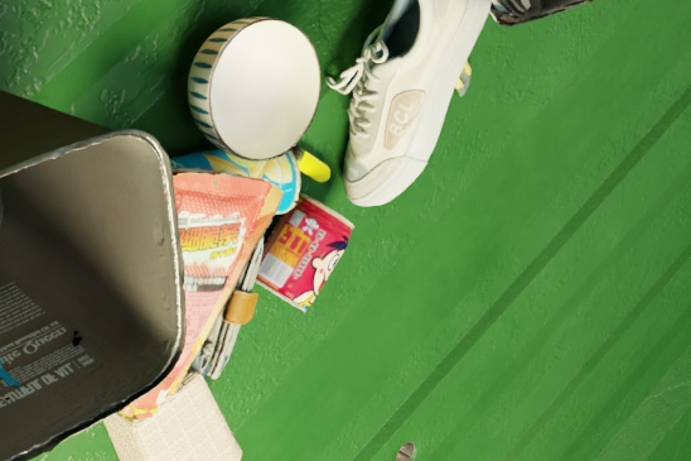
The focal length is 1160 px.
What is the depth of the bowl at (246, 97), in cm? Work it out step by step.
Opposite edges: (254, 17), (254, 160)
True size ≈ 11.8 cm
Size in pixels = 160 - 17 = 143 px
Depth = focal length * true size / size in pixels = 1160 * 11.8 / 143 = 95.7 cm
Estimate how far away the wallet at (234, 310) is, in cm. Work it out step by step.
Opposite edges: (264, 234), (193, 368)
True size ≈ 13.3 cm
Size in pixels = sqrt((264 - 193)^2 + (368 - 234)^2) = 152 px
Depth = focal length * true size / size in pixels = 1160 * 13.3 / 152 = 101.5 cm
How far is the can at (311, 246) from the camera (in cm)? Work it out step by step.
Opposite edges: (329, 207), (275, 295)
True size ≈ 9.5 cm
Size in pixels = sqrt((329 - 275)^2 + (295 - 207)^2) = 103 px
Depth = focal length * true size / size in pixels = 1160 * 9.5 / 103 = 107.0 cm
